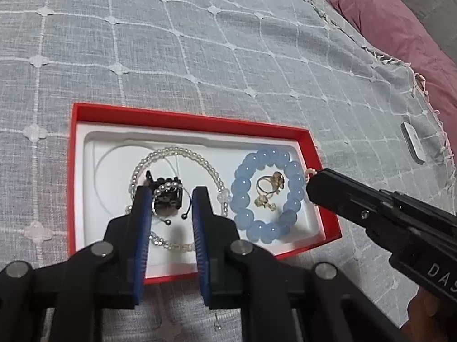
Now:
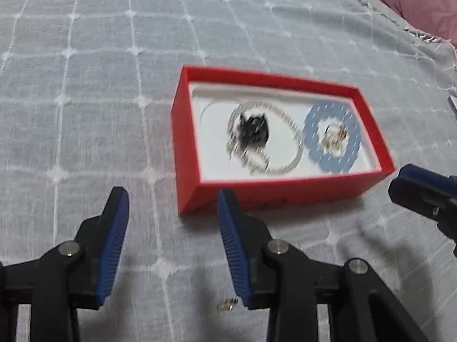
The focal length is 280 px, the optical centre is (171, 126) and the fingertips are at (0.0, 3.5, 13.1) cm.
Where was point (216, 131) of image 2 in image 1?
[116, 184]
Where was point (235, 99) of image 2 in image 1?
[146, 145]
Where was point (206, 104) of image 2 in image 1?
[106, 150]
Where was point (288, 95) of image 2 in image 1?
[217, 139]
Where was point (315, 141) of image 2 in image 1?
[245, 203]
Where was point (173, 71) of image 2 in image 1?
[79, 92]
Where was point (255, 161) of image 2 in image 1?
[161, 235]
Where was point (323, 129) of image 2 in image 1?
[258, 185]
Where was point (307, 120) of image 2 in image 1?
[239, 173]
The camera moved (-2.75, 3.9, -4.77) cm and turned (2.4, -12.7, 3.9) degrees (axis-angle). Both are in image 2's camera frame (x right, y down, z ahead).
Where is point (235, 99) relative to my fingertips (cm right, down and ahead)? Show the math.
Same point in image 1: (146, 145)
Lens distortion: small
Corrected for the turn = (146, 145) rotated by (-2.4, 12.7, -3.9) degrees = (210, 157)
Parallax in y = 157 - 99 = 58 px
Pixels from centre = 157 - 126 = 31 px
Depth = (focal length × move down - pixels from centre × move ahead) / parallax = (280 × 3.9 - 31 × (-4.77)) / 58 = (1092 - (-147.87)) / 58 = 1239.87 / 58 = 21.4 cm
Right of the camera = (x - centre x) × depth / focal length = (235 - 171) × 21.4 / 280 = 4.9 cm
Down from the camera = (y - centre y) × depth / focal length = (99 - 126) × 21.4 / 280 = -2.1 cm
Offset = (right, down, depth) - fingertips = (4.9, -2.1, 21.4) - (0.0, 3.5, 13.1) = (4.9, -5.6, 8.3) cm
If I closed now, would that point be between the fingertips? no
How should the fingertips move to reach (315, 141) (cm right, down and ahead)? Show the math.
Same point in image 1: (245, 203)
Lens distortion: large, but it has little effect on this depth
Corrected for the turn = (245, 203) rotated by (-2.4, 12.7, -3.9) degrees = (325, 216)
Parallax in y = 216 - 141 = 75 px
Pixels from centre = 216 - 126 = 90 px
Depth = (focal length × move down - pixels from centre × move ahead) / parallax = (280 × 3.9 - 90 × (-4.77)) / 75 = (1092 - (-429.3)) / 75 = 1521.3 / 75 = 20.3 cm
Right of the camera ≈ 11.5 cm
Down from the camera ≈ 1.2 cm
Offset = (right, down, depth) - fingertips = (11.5, 1.2, 20.3) - (0.0, 3.5, 13.1) = (11.5, -2.3, 7.2) cm
If I closed now, would that point be between the fingertips? no
